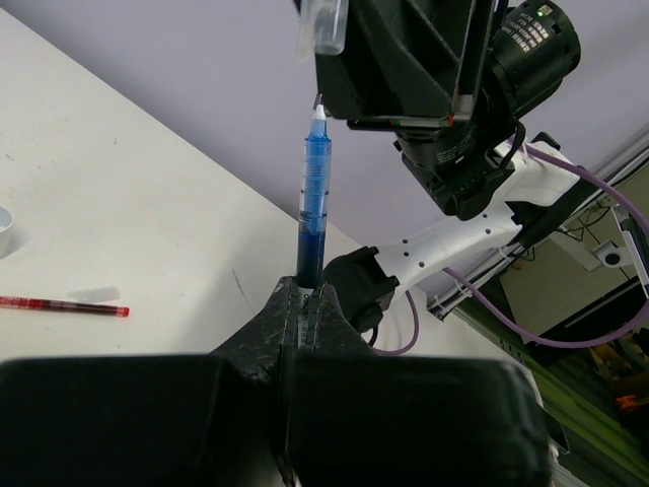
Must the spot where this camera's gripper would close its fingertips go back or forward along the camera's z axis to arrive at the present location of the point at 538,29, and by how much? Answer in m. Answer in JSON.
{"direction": "forward", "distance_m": 0.095}

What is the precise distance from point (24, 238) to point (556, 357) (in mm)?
3532

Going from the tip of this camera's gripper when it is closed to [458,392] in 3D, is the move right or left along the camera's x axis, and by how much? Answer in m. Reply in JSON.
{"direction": "right", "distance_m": 0.017}

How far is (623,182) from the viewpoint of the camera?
60.6cm

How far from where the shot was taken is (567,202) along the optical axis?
1.541 ft

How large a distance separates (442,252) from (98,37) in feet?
2.196

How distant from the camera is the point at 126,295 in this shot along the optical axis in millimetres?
426

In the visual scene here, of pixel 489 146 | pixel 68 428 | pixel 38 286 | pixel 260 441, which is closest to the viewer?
pixel 68 428

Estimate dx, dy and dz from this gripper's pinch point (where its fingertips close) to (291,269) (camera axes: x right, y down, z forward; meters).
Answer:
(-0.046, 0.019, 0.487)

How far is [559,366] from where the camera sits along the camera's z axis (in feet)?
10.799

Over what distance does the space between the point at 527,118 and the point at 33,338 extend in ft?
2.249

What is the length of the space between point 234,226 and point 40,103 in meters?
0.311

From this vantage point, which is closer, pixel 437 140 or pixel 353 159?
pixel 437 140

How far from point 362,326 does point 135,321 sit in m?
0.247

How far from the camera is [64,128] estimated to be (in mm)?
539

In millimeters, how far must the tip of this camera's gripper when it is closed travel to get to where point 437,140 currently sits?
159

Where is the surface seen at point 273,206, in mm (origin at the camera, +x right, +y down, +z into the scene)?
(-94, -74, 730)

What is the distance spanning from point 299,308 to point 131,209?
469 millimetres

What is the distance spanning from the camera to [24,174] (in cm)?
45.2

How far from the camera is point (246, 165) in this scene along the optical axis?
752 mm

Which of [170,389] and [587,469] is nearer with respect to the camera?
[170,389]

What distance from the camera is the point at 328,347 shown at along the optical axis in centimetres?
8.5

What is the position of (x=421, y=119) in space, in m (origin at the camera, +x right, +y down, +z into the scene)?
(0.043, -0.057, 0.178)

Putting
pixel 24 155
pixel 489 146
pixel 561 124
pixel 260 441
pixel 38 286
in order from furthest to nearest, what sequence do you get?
pixel 561 124, pixel 24 155, pixel 38 286, pixel 489 146, pixel 260 441

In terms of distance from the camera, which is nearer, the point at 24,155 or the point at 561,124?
the point at 24,155

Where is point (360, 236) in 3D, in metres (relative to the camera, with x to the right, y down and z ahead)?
(0.072, -0.020, 0.798)

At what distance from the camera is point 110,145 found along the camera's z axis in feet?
1.874
